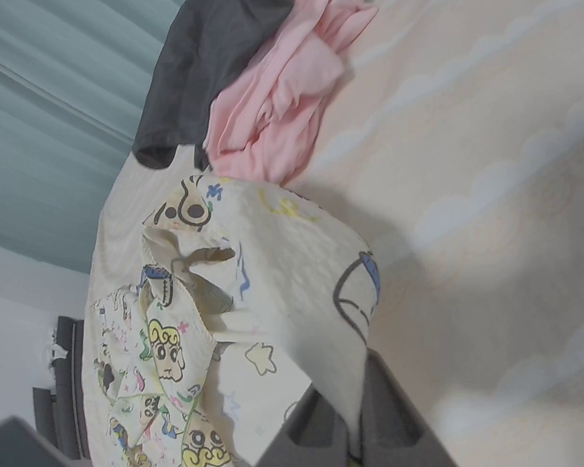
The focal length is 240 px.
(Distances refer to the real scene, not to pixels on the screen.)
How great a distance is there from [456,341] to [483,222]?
5.0cm

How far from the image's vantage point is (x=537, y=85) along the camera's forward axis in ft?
0.228

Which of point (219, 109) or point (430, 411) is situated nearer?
point (430, 411)

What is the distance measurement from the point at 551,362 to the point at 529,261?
3.9cm

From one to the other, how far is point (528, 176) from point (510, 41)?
0.096 meters

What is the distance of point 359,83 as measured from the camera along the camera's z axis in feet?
0.507

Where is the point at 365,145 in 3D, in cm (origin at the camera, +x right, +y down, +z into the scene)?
(4.2, -5.2, 13.4)

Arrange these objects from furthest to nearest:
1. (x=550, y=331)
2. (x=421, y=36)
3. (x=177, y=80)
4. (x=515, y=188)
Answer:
(x=177, y=80)
(x=421, y=36)
(x=515, y=188)
(x=550, y=331)

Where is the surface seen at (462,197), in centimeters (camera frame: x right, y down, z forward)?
(7.4, -1.6, 8.9)

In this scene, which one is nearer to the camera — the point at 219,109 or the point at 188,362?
the point at 188,362

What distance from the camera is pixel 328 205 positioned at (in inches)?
5.51

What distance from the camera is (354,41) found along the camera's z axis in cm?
18.4

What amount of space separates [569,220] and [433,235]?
58mm

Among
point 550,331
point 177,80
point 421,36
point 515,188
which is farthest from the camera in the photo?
point 177,80

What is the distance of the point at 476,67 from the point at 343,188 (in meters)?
0.108

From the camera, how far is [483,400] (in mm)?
62

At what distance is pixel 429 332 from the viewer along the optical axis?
85 mm

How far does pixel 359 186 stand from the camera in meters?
0.129

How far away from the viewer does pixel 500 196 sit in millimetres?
77

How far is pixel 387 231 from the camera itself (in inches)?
4.33

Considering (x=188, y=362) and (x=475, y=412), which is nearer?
(x=475, y=412)

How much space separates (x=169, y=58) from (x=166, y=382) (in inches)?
10.13

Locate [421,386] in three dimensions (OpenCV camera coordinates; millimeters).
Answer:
(49, 63, 80)
